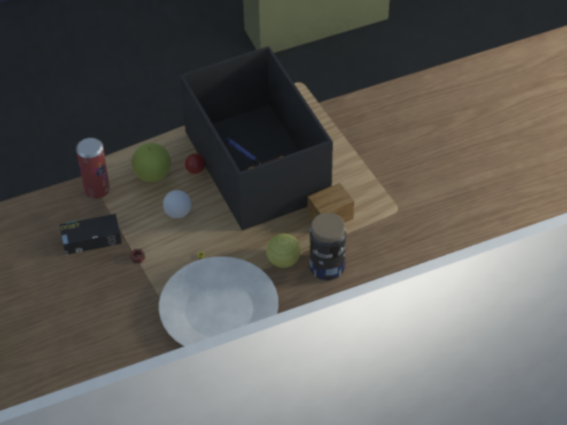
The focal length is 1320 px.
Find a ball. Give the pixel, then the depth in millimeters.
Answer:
(195,163), 2717 millimeters

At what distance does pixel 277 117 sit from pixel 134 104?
3.638 feet

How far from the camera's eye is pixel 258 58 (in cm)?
275.1

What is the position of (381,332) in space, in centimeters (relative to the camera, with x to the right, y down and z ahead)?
(16.9, 20.7, 228.5)

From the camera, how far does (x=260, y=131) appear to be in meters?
2.820

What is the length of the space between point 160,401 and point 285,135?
82.5 cm

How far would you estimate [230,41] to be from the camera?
4029 millimetres

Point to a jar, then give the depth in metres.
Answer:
(327, 246), 2.481 metres

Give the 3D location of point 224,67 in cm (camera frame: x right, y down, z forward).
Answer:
(-12.1, -29.9, 272.7)

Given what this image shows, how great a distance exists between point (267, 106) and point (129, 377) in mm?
949

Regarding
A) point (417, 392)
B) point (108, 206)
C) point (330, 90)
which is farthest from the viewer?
point (330, 90)

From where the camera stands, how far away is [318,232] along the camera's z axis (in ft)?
8.123

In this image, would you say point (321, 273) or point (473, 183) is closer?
point (321, 273)

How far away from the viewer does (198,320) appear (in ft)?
8.229

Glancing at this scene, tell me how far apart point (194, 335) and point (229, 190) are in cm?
31.7

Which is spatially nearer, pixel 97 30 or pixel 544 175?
pixel 544 175

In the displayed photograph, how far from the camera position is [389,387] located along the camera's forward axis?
2.441 m

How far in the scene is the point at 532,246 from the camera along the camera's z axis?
227.8cm

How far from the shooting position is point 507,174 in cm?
273.9
